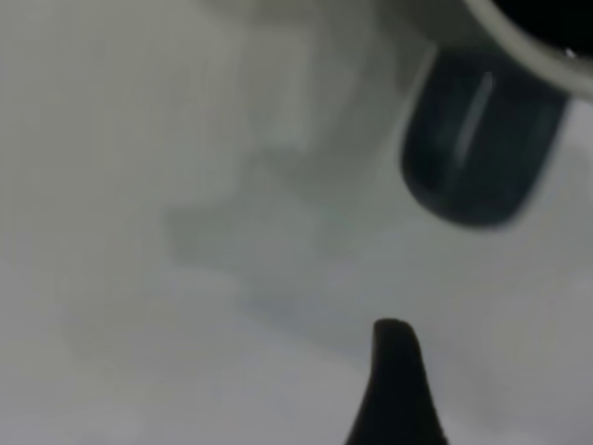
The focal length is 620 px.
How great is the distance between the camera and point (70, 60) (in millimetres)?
551

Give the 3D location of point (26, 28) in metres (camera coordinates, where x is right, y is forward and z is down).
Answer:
(-0.233, 0.543, -0.167)

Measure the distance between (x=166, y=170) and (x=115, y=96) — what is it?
0.260 ft

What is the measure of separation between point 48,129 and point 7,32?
0.289ft

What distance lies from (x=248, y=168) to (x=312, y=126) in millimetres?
72

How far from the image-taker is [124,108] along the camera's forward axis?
0.565 m

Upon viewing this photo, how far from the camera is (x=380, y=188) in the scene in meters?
0.586

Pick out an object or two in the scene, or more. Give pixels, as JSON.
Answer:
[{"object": "handle", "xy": [475, 147]}]

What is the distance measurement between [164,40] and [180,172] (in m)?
0.118

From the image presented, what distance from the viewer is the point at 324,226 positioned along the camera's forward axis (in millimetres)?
602

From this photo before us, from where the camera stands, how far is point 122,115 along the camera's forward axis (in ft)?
1.862

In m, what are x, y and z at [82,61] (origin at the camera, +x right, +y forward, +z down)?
(-0.188, 0.552, -0.142)

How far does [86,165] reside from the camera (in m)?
0.586

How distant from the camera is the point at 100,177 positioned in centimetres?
58.9

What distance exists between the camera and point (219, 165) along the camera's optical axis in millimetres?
583
